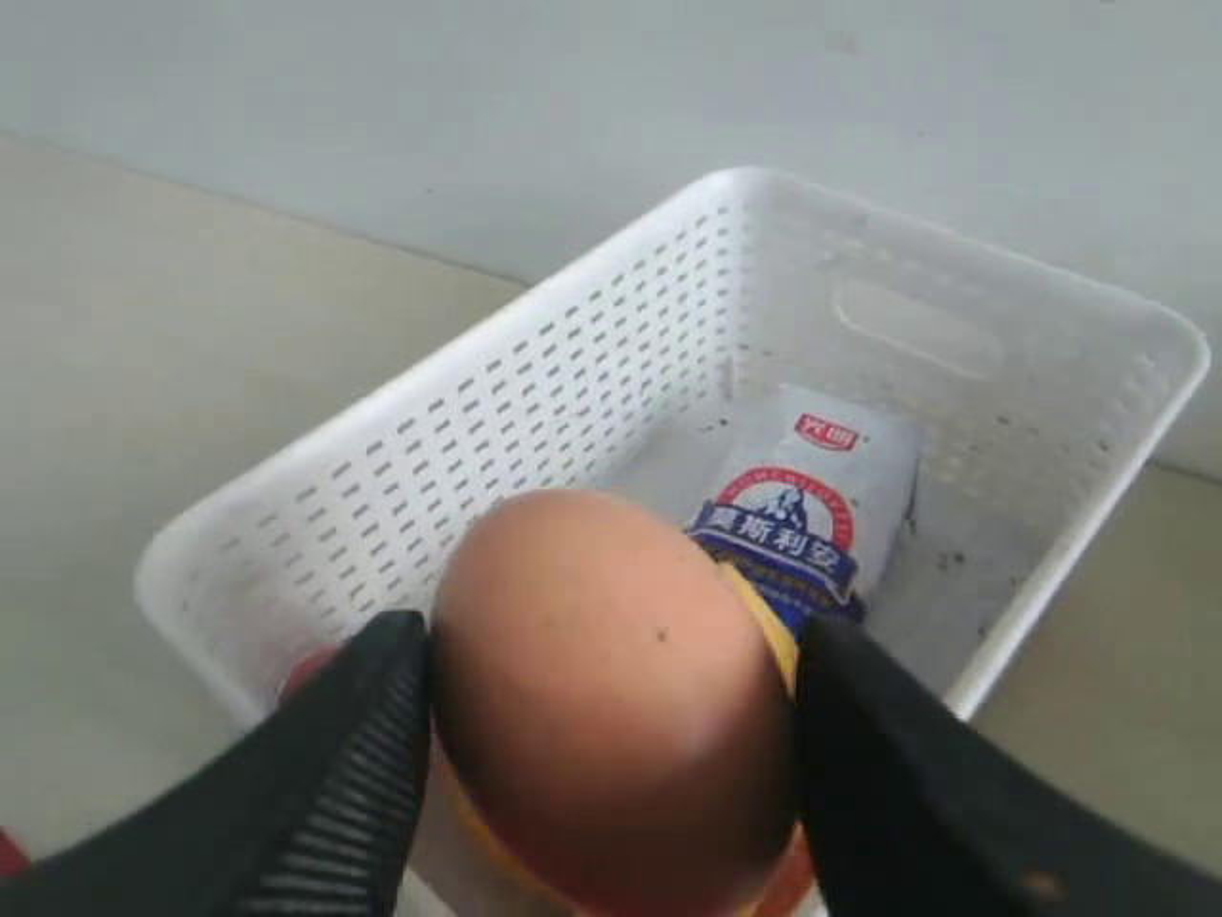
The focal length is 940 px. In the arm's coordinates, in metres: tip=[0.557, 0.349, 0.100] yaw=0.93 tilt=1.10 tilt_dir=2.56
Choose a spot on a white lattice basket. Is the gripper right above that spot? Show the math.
White lattice basket: at (1045, 381)
Where the gripper would land: (603, 670)
Error right in the image ≈ 0.112 m
Error up in the image ≈ 0.123 m
Image right, in the arm's axes = (cos(yaw), sin(yaw)) = (cos(0.93), sin(0.93)) = (0.598, 0.802)
Image up, in the arm's axes = (-sin(yaw), cos(yaw)) = (-0.802, 0.598)
Move = error right · image right + error up · image up = 0.112 · (0.598, 0.802) + 0.123 · (-0.802, 0.598) = (-0.032, 0.163) m
Goal = tip + move = (0.557, 0.349) + (-0.032, 0.163) = (0.525, 0.512) m
Distance to move = √((-0.032)² + 0.163²) = 0.166 m
Lined up (within 0.02 m)? 0.166 ≥ 0.02, so no
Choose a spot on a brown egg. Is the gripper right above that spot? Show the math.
Brown egg: at (613, 707)
Where the gripper would land: (603, 670)
Error right in the image ≈ 0.002 m
Error up in the image ≈ -0.013 m
Image right, in the arm's axes = (cos(yaw), sin(yaw)) = (cos(0.93), sin(0.93)) = (0.598, 0.802)
Image up, in the arm's axes = (-sin(yaw), cos(yaw)) = (-0.802, 0.598)
Move = error right · image right + error up · image up = 0.002 · (0.598, 0.802) + (-0.013) · (-0.802, 0.598) = (0.012, -0.006) m
Goal = tip + move = (0.557, 0.349) + (0.012, -0.006) = (0.569, 0.343) m
Distance to move = √(0.012² + (-0.006)²) = 0.013 m
Lined up (within 0.02 m)? 0.013 < 0.02, so yes
